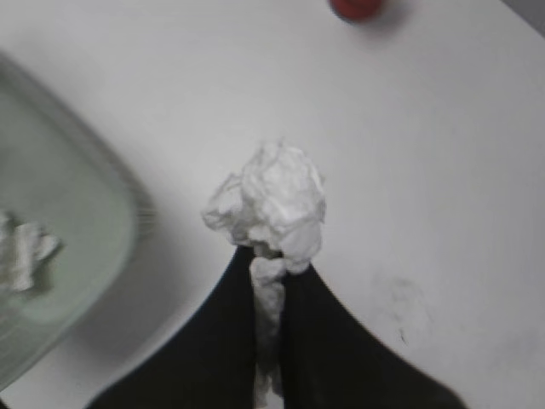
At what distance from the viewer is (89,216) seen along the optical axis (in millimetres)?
305

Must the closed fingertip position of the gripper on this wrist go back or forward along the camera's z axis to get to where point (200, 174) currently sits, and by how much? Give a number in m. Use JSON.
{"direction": "forward", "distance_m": 0.199}

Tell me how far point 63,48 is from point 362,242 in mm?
274

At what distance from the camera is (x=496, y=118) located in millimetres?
333

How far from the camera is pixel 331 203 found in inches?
12.56

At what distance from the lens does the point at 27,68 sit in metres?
0.324

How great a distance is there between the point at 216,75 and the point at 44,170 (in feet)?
0.478

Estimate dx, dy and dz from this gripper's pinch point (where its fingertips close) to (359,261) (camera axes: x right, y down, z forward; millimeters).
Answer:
(66, 29, 197)

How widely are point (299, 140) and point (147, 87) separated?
0.124m

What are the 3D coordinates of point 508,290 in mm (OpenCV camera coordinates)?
(180, 78, 323)

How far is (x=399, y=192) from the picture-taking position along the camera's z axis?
322 mm

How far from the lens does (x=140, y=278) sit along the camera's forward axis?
0.314 m

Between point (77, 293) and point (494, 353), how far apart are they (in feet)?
1.015

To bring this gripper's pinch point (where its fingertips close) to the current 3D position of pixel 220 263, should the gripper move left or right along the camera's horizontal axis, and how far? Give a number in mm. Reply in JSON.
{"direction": "left", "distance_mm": 40}

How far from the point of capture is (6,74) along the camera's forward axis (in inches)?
12.34

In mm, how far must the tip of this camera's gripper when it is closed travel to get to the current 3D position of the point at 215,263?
200

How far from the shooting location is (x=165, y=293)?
1.020 feet

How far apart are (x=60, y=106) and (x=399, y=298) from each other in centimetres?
29.4

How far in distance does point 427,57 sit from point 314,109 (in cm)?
9.9

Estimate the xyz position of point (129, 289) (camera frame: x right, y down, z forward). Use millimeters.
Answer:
(-108, 75, 313)

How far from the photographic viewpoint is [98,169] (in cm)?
30.8

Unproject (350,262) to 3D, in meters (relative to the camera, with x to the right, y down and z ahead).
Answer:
(0.058, 0.056, 0.318)
